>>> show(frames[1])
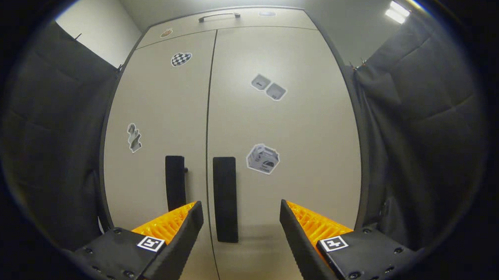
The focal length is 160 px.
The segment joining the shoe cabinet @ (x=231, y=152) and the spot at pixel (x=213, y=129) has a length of 4.8 centimeters.
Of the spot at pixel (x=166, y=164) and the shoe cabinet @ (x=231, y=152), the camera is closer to the spot at pixel (x=166, y=164).
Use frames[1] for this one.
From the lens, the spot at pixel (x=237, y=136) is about 22.9 centimeters away.
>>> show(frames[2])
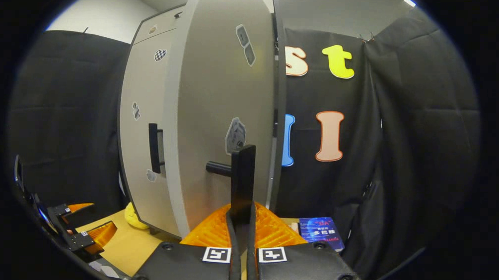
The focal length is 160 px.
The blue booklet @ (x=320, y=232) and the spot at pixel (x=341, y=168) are 48.6 centimeters apart.
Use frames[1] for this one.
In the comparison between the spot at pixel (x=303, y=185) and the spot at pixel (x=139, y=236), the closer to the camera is the spot at pixel (x=139, y=236).
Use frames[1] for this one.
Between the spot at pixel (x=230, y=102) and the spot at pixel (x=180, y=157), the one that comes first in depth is the spot at pixel (x=180, y=157).
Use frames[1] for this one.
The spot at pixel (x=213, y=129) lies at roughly 23.3 centimeters from the camera.
